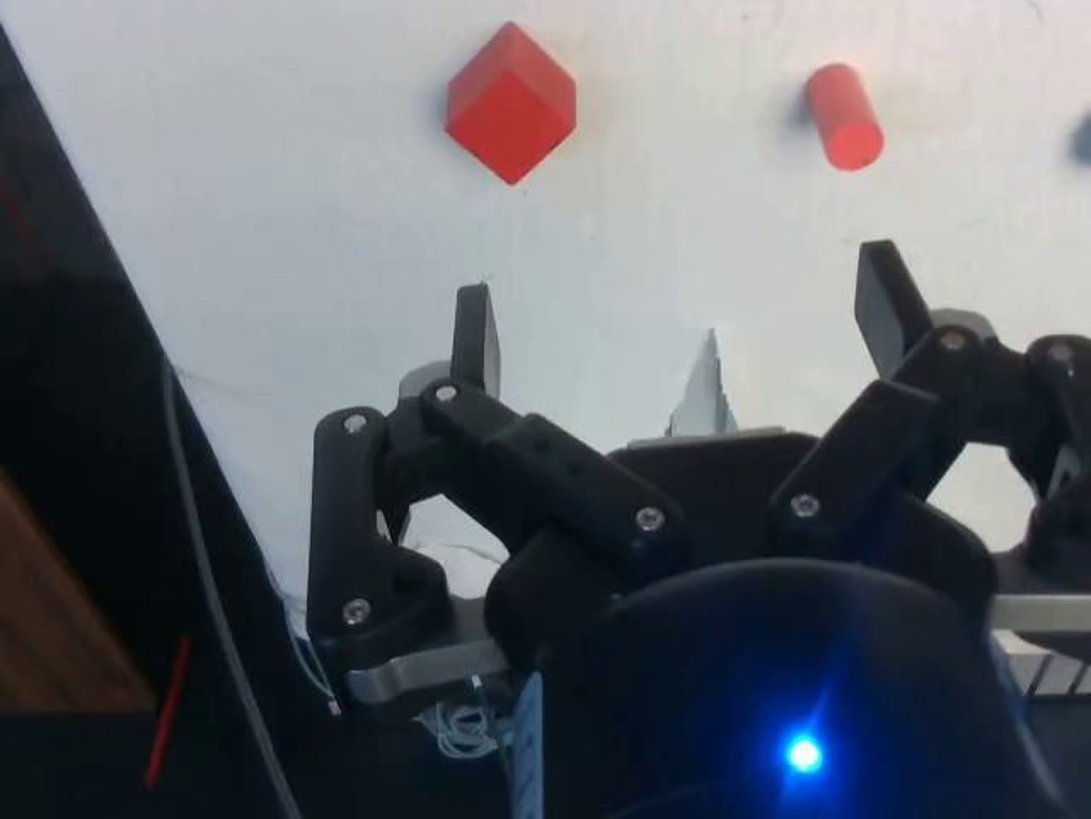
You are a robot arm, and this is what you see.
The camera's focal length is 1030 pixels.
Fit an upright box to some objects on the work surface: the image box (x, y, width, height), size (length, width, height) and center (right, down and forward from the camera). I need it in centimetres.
- red cube: [447, 22, 129, 162]; [5.2, 5.1, 5.5]; [-1.8, -16.4, 54.7] cm
- red cylinder: [806, 63, 79, 108]; [2.9, 2.7, 6.0]; [15.5, -15.5, 54.5] cm

